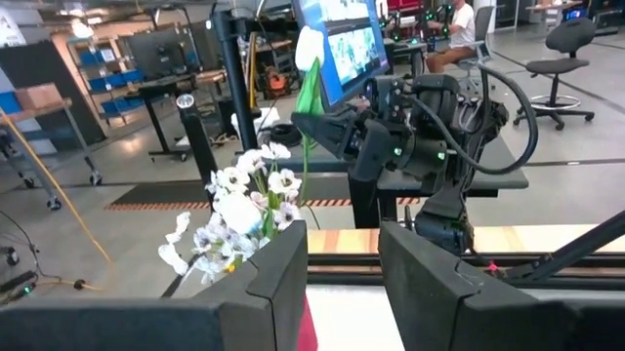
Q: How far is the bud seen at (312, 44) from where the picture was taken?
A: approx. 36 centimetres
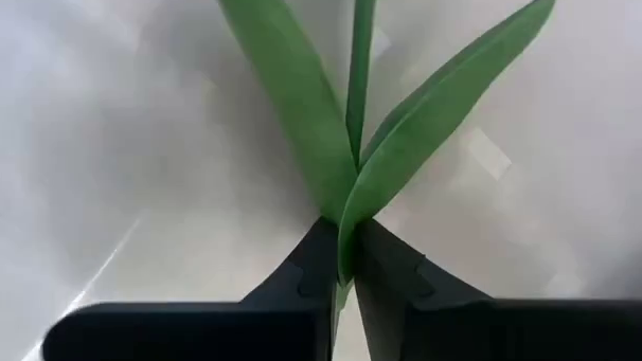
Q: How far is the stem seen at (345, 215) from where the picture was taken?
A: approx. 10 centimetres
